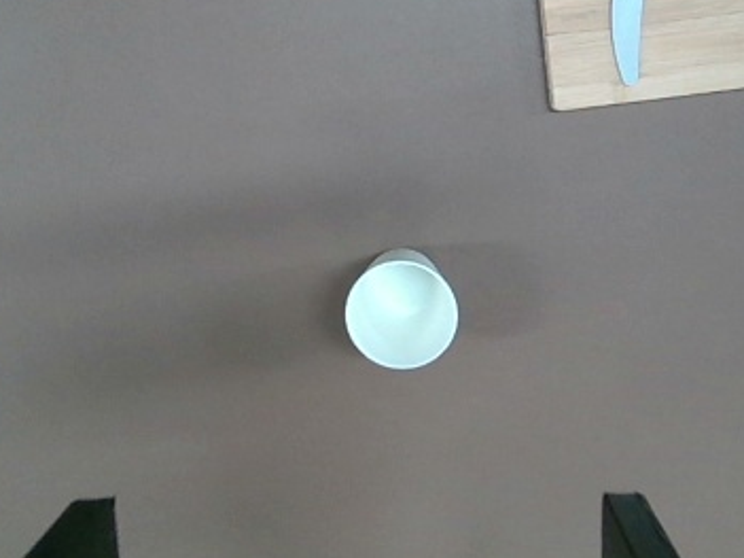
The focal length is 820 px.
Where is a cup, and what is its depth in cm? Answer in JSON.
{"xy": [401, 317], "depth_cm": 56.9}
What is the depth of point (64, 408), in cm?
65.7
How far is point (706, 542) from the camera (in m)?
0.68
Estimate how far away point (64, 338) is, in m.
0.65
